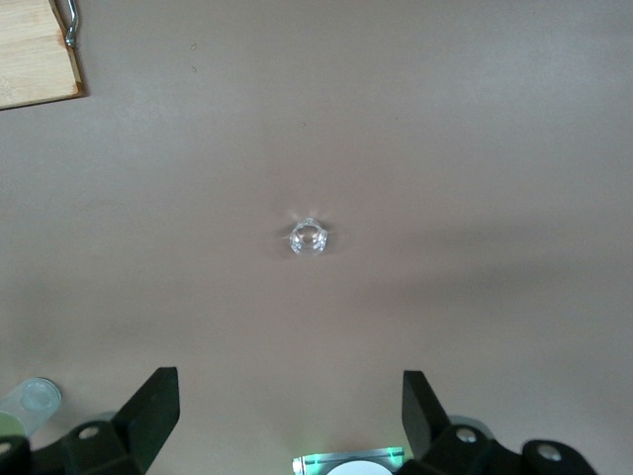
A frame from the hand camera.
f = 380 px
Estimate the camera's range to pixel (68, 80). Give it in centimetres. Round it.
Close to 51 cm.

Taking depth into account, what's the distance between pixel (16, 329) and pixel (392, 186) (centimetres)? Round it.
They're about 63 cm apart.

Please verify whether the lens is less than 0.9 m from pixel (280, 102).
yes

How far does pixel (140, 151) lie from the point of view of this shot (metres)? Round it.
Close to 0.55 m.

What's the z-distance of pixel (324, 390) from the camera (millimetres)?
Maybe 641 mm.

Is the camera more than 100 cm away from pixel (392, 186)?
no

